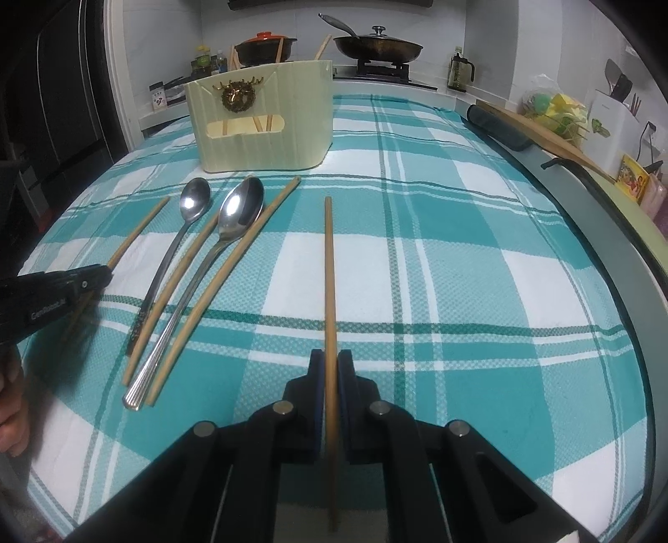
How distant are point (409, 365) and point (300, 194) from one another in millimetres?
176

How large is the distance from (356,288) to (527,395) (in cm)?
12.5

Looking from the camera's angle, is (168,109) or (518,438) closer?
(518,438)

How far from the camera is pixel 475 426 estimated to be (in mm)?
99

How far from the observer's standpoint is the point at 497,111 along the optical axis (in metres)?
0.33

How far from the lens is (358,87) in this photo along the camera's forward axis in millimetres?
520

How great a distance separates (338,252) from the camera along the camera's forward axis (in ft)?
0.57

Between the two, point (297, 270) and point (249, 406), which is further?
point (297, 270)

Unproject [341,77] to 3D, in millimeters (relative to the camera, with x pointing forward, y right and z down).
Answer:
(585, 34, -647)

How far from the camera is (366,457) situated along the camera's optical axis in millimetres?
63

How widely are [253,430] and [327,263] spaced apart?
120 mm

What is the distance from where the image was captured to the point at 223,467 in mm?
56

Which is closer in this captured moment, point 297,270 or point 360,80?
point 297,270

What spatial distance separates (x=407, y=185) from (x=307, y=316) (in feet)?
0.58

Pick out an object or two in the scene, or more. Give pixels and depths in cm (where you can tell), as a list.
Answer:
- wooden board (538, 133)
- stove (383, 71): 63.1 cm

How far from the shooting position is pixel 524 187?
0.26 metres

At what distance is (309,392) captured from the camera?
8.5 cm

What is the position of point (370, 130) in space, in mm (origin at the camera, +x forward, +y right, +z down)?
(350, 64, -251)
